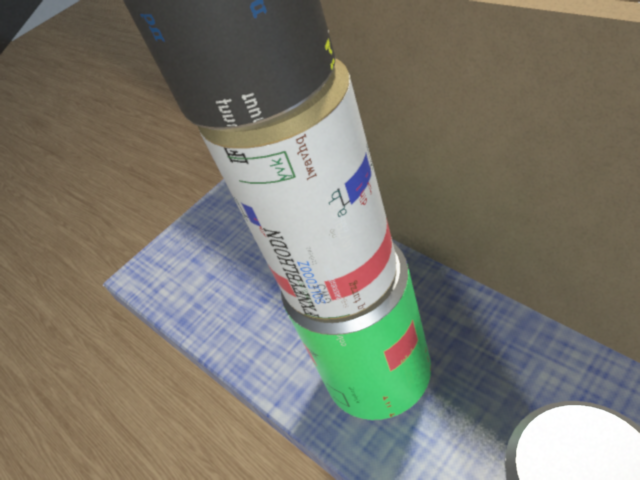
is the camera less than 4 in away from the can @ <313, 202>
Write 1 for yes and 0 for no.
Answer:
0
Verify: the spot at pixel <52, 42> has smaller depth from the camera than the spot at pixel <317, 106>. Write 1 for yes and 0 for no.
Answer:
0
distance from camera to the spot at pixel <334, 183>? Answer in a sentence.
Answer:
In this image, the depth of the spot at pixel <334, 183> is roughly 8.9 in.
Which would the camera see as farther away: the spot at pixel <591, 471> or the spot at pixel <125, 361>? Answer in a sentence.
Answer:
For the spot at pixel <591, 471> versus the spot at pixel <125, 361>, the deeper object is the spot at pixel <125, 361>.
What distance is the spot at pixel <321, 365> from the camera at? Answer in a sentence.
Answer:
Along the camera's viewing axis, the spot at pixel <321, 365> is 12.8 in out.
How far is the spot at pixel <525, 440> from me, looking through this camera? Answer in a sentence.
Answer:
The camera depth at the spot at pixel <525, 440> is 7.9 in.
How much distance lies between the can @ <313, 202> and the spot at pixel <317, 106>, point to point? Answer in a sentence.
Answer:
As the crow flies, the can @ <313, 202> to the spot at pixel <317, 106> is 1.6 in.
